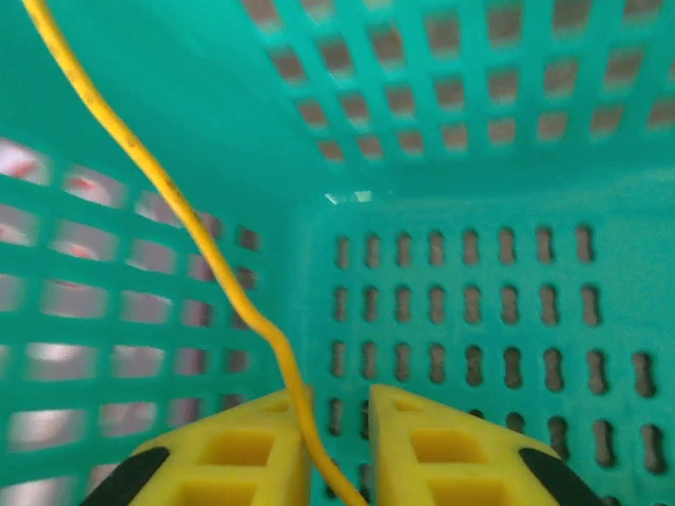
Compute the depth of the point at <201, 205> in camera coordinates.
Estimated at 14.6 centimetres.
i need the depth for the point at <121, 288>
Looks like 12.7 centimetres.
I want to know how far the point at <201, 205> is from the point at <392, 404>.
10.1 centimetres
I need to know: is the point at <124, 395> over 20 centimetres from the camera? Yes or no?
no
